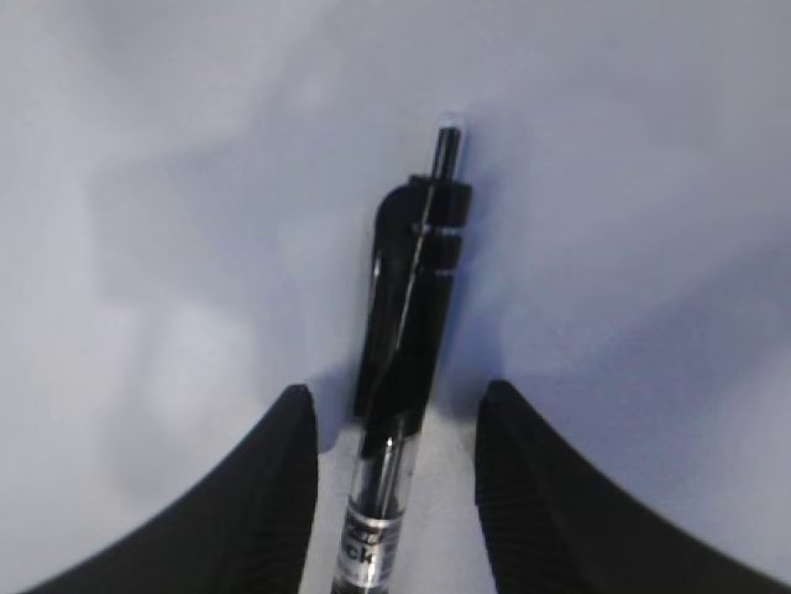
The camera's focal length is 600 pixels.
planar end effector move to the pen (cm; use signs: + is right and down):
[0.3, -2.0]
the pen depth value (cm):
11.0
